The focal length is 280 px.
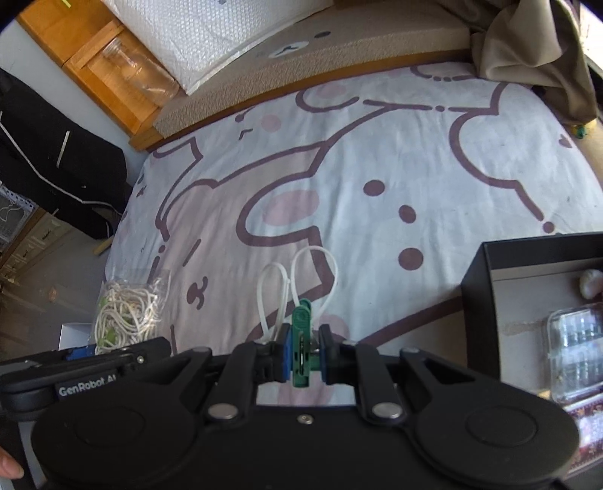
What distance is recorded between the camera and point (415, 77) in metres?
0.309

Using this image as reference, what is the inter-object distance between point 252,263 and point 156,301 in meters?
0.130

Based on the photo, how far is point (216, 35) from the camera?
0.351 m

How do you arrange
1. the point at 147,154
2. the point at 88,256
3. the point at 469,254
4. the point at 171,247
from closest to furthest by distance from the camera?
the point at 469,254
the point at 171,247
the point at 147,154
the point at 88,256

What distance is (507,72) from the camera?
0.804 ft

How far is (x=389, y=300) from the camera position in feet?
0.674

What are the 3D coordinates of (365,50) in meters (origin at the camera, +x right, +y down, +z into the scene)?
(0.081, -0.293, 0.302)

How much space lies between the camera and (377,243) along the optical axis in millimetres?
229

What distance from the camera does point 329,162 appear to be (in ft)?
0.938

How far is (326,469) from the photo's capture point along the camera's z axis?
0.040 meters

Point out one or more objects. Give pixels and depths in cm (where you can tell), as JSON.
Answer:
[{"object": "black box", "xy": [475, 301], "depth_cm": 15.2}, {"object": "green clip", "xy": [301, 339]}]

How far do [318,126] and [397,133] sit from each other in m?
0.101

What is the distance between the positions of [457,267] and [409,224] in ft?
0.183

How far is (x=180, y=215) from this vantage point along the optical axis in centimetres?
34.0

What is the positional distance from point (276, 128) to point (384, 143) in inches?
6.12

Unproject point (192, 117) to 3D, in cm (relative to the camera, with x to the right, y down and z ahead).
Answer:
(-19.4, -24.4, 40.3)

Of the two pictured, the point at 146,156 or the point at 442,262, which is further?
the point at 146,156

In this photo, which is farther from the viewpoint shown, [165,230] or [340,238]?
[165,230]
